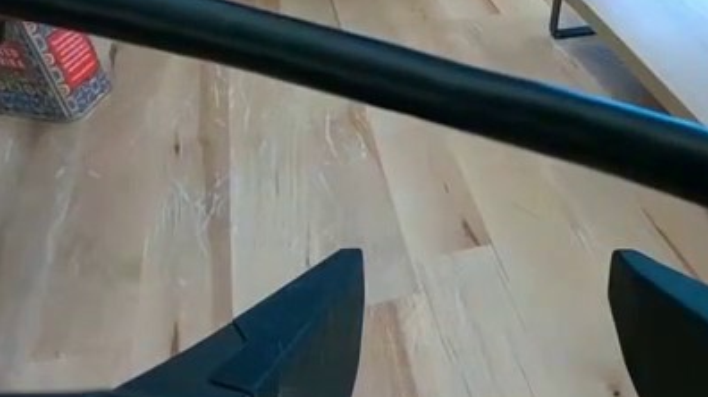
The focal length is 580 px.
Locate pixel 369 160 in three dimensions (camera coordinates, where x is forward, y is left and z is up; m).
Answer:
(0.350, -0.010, 0.023)

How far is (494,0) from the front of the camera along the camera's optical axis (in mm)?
478

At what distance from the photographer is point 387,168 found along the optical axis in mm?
343

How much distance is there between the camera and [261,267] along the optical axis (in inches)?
11.82

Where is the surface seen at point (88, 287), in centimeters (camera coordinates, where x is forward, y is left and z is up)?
(30.3, 12.7, -4.3)

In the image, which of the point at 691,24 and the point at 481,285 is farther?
the point at 691,24

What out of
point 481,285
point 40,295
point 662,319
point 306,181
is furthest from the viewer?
point 306,181

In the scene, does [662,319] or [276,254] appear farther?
[276,254]

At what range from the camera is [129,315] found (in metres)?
0.29

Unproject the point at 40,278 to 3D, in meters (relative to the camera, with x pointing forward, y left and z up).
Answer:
(0.310, 0.153, -0.039)

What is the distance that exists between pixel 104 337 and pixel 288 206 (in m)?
0.11

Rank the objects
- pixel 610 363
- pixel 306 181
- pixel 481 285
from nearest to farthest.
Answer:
1. pixel 610 363
2. pixel 481 285
3. pixel 306 181

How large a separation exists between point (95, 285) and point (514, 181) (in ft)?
0.73

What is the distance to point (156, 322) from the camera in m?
0.28

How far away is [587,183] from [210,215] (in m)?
0.21

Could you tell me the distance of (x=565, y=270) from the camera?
27.7 centimetres

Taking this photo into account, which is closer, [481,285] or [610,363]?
[610,363]

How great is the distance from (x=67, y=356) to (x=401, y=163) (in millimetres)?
191

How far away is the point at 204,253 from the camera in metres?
0.31

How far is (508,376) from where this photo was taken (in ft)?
0.80

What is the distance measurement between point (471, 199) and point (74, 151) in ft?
0.81

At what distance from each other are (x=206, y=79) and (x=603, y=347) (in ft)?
1.04

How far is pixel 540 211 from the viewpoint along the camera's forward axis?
306 millimetres
